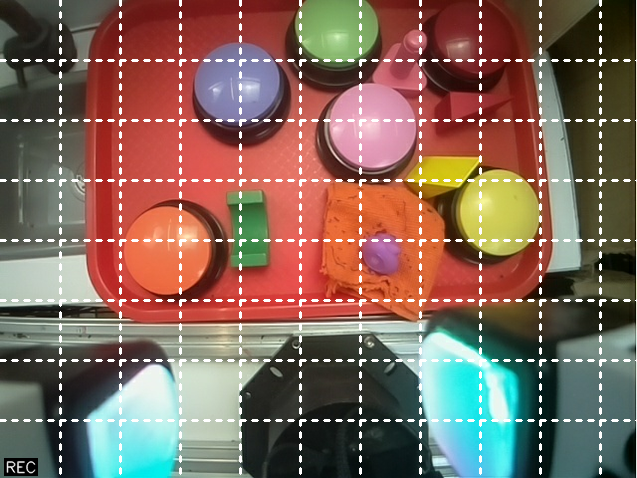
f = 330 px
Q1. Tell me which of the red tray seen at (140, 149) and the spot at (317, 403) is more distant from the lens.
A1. I'd go with the red tray seen at (140, 149).

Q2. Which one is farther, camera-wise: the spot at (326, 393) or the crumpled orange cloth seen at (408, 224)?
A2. The crumpled orange cloth seen at (408, 224) is further away.

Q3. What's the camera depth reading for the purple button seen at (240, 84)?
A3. It's roughly 10.3 inches from the lens.

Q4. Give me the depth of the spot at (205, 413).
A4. It's 11.1 inches away.

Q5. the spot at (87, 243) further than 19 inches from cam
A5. No.

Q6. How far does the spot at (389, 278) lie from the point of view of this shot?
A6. Close to 10.6 inches.

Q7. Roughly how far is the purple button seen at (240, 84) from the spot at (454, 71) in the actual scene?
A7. Straight line: 7.2 inches.

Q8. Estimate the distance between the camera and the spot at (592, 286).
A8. Close to 11.6 inches.

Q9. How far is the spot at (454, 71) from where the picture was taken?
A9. I'd estimate 10.8 inches.

